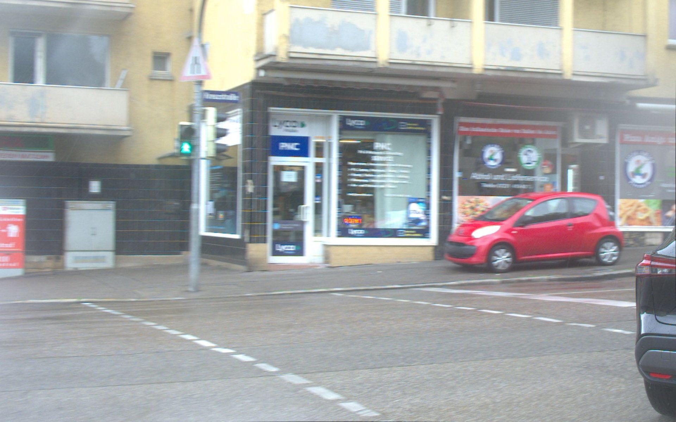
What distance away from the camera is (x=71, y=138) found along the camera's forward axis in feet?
94.7

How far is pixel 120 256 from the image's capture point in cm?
2890

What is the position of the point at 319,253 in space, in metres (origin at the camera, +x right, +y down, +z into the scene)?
(-0.33, 0.97, 25.17)

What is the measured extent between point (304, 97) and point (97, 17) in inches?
282

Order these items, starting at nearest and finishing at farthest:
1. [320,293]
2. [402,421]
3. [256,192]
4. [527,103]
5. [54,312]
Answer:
[402,421], [54,312], [320,293], [256,192], [527,103]

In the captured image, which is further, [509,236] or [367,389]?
[509,236]

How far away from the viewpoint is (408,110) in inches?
993

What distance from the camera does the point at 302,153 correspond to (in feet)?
82.1

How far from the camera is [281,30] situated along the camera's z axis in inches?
916

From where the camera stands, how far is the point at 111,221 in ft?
94.5

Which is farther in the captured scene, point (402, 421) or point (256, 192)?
point (256, 192)

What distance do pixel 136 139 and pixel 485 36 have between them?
9.55m

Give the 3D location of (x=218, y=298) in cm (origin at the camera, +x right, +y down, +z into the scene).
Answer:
(-193, 150, 1986)

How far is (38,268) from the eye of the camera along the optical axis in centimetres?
2862

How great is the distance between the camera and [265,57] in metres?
23.9

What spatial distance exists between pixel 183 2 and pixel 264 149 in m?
7.08

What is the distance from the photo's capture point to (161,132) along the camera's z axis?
29543 mm

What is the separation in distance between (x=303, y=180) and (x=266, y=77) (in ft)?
7.99

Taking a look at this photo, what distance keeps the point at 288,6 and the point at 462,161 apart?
5399 mm

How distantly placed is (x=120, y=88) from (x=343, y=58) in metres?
8.08

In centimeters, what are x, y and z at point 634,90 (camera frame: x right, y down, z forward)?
(663, -256, 2675)

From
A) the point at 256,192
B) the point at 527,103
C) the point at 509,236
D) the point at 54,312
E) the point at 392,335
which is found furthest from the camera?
the point at 527,103

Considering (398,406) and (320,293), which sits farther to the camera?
(320,293)
